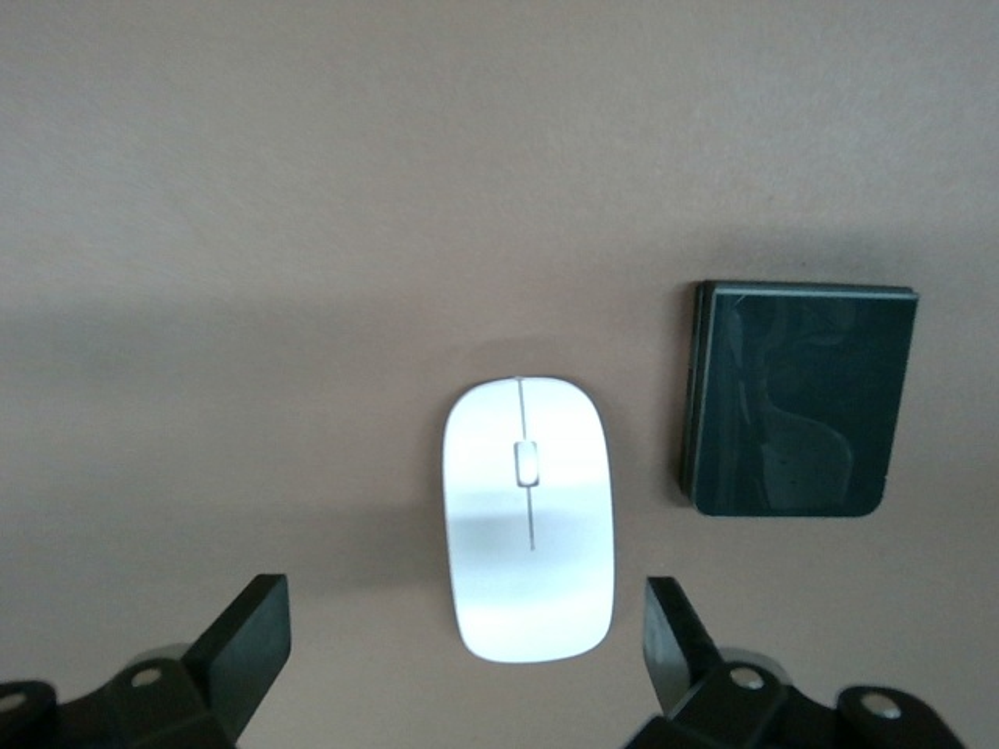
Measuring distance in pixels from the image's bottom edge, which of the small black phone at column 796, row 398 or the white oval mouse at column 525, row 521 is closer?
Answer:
the white oval mouse
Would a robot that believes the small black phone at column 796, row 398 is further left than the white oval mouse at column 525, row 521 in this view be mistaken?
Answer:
yes
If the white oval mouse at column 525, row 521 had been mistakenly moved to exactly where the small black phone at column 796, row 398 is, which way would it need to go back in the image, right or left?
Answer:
left
